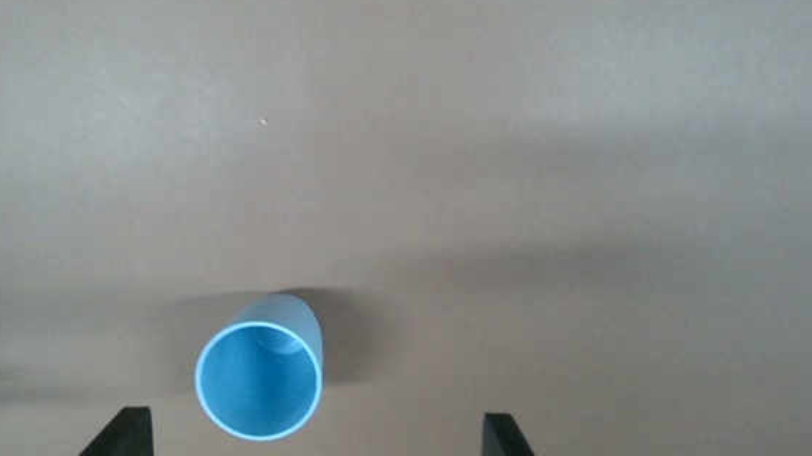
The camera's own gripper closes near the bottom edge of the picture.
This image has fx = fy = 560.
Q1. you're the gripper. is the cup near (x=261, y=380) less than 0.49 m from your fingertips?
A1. Yes.

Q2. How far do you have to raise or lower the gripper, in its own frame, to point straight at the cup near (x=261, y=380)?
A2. 0.072 m down.

